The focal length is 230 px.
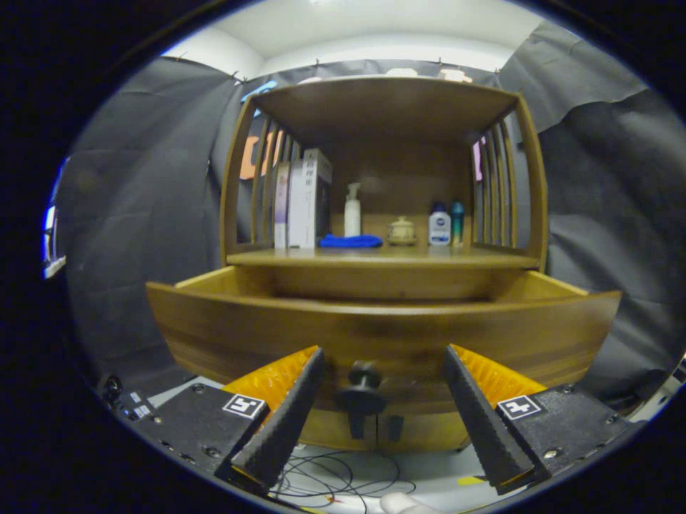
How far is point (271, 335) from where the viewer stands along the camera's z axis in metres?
0.165

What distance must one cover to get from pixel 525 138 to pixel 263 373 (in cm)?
50.6

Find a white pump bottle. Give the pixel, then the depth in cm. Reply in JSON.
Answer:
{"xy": [352, 210], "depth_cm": 63.1}

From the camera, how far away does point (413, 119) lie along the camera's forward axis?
0.470 meters

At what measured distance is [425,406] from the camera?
14.7 centimetres

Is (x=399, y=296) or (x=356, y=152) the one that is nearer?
(x=399, y=296)

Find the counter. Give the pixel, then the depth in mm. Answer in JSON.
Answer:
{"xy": [382, 257], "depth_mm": 353}

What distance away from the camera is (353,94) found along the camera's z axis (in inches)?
14.90

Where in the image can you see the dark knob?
[362, 389]

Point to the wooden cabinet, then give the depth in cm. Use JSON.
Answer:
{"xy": [382, 178], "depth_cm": 65.2}

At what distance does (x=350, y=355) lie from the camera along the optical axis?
0.503 ft

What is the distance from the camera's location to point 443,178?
2.016 ft

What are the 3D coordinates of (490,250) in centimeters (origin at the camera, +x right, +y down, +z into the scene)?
(32.7, -1.9, 44.9)

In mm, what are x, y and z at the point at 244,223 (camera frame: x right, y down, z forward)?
(-516, -196, 1124)

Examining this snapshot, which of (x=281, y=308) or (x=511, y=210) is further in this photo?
(x=511, y=210)

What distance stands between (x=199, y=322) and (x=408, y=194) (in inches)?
24.69

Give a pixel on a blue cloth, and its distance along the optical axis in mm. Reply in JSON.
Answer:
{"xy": [350, 242], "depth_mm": 541}

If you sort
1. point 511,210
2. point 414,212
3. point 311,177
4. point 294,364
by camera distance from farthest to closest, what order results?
1. point 414,212
2. point 311,177
3. point 511,210
4. point 294,364

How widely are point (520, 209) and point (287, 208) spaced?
0.925 metres

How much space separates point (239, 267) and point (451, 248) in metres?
0.472

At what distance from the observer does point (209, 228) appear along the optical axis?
1142mm

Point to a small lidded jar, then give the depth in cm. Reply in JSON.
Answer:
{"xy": [401, 230], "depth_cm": 58.3}

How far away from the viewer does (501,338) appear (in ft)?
0.427
